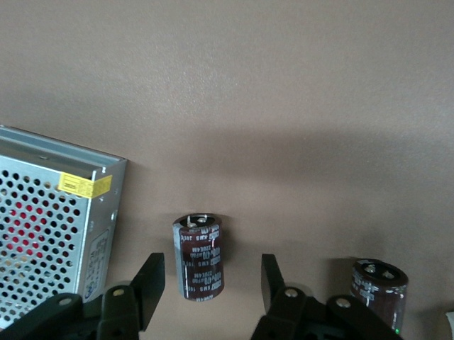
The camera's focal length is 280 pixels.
**If the picture were rotated 90 degrees to the right, would the perforated metal power supply sit above or below the dark electrolytic capacitor?**
Above.

**If you're looking at the perforated metal power supply in the image and want to look at the dark electrolytic capacitor next, which way do you shift your gaze, right or left?**
Right.

